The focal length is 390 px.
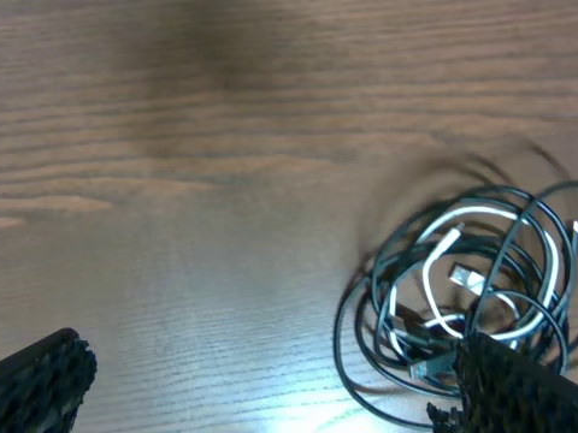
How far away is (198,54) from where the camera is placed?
0.912ft

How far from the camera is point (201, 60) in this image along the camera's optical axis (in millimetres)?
278

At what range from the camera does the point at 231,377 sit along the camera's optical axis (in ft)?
0.929

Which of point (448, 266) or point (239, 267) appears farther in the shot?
point (448, 266)

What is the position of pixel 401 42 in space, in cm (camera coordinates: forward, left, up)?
(29.8, -8.5, 13.2)

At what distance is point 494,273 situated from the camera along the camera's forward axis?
268 mm

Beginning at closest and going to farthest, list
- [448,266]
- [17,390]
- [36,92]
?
[17,390] < [36,92] < [448,266]

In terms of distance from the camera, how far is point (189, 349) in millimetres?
279

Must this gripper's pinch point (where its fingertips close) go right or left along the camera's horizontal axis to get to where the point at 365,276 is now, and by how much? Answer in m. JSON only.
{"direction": "right", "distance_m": 0.060}

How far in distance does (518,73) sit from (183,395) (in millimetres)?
353

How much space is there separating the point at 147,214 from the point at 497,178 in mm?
267

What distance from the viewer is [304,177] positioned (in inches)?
11.37

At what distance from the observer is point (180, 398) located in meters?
0.278

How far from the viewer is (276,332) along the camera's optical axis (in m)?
0.287

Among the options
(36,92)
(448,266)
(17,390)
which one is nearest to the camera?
(17,390)

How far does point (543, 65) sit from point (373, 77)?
14.0 cm

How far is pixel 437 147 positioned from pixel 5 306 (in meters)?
0.333

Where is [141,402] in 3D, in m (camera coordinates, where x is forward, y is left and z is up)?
(0.275, 0.106, -0.133)

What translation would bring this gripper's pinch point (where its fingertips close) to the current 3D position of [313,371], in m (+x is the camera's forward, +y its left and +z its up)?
(0.196, -0.023, -0.081)

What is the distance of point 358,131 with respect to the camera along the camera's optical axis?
0.964ft

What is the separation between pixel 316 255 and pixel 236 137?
10.4cm

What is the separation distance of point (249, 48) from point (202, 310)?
193 millimetres

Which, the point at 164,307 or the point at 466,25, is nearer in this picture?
the point at 164,307

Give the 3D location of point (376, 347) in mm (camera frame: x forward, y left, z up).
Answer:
(261, -58, -87)

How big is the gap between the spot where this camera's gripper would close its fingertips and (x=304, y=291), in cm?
19.6

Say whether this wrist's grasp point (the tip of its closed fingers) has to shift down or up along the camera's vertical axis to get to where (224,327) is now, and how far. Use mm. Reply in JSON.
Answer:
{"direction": "down", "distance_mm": 47}
